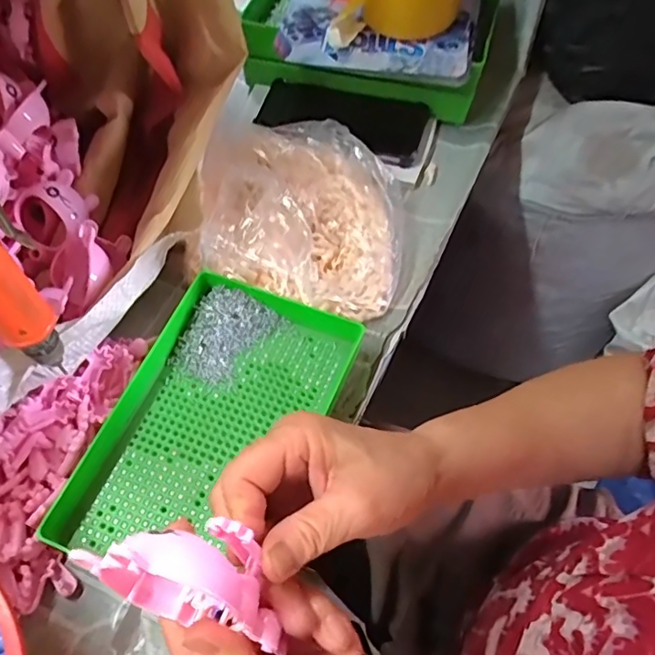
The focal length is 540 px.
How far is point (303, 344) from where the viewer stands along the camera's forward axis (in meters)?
0.453

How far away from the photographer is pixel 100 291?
41.5cm

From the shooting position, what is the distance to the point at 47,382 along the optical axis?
0.389m

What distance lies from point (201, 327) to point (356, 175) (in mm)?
196

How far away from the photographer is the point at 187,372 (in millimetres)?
430

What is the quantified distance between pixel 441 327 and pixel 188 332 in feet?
2.116

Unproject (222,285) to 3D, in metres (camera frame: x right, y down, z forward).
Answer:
(-0.088, -0.031, 0.458)

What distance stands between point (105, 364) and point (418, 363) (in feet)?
2.822

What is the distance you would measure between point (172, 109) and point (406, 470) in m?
0.388

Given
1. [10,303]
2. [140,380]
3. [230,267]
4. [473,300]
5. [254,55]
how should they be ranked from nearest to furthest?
1. [10,303]
2. [140,380]
3. [230,267]
4. [254,55]
5. [473,300]

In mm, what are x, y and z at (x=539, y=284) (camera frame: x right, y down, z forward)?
(292, -51, 802)

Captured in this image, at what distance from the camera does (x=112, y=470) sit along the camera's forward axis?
389 mm

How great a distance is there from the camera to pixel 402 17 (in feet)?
1.806

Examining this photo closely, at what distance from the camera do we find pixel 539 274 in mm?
782

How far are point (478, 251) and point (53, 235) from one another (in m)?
0.544

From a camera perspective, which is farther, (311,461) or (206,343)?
(206,343)

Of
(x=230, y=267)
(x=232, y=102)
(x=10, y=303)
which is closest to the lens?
(x=10, y=303)

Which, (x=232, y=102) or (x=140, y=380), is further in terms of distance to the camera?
(x=232, y=102)

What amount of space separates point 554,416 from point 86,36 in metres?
0.471

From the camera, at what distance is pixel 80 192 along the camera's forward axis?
466 mm

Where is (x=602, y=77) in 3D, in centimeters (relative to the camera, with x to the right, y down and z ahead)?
(29.3, -26.0, 66.3)

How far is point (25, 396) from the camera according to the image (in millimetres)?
381
